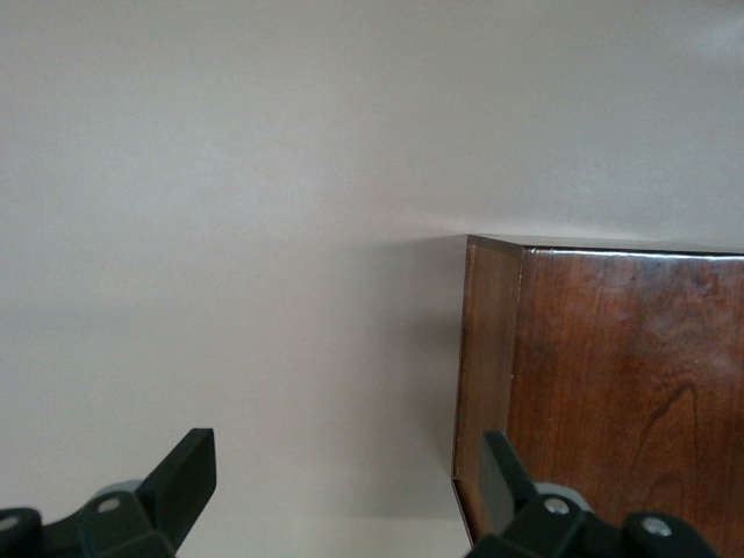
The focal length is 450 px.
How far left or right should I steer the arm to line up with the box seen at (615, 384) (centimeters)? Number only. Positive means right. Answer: 22.0
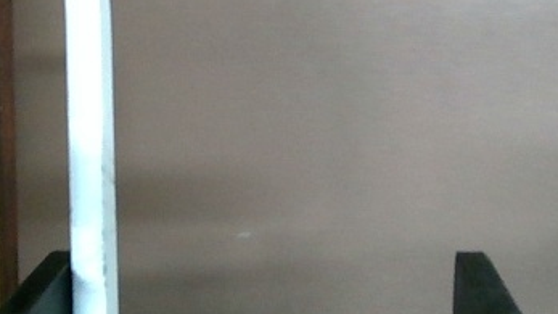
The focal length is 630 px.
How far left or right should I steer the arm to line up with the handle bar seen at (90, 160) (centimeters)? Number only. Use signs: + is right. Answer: -3.8
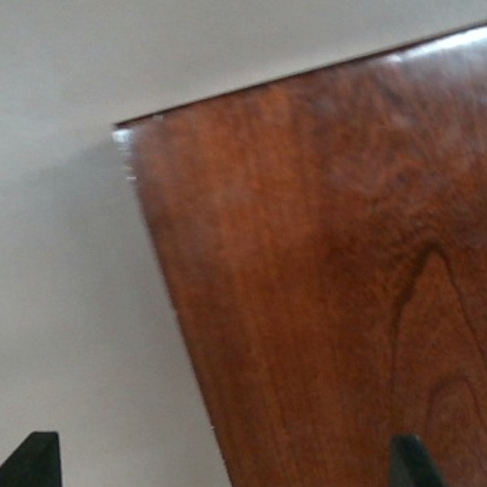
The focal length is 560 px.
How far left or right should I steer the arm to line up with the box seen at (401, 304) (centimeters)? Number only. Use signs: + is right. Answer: 9.6
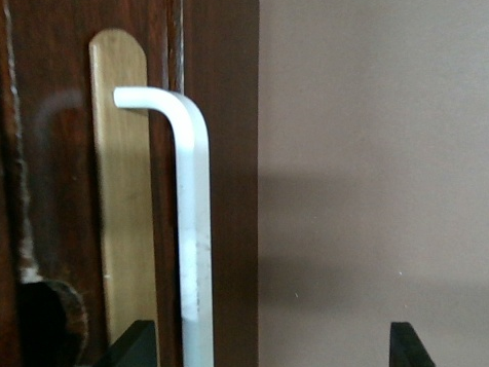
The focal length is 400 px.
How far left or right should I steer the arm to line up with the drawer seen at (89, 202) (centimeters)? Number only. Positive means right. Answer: -6.1
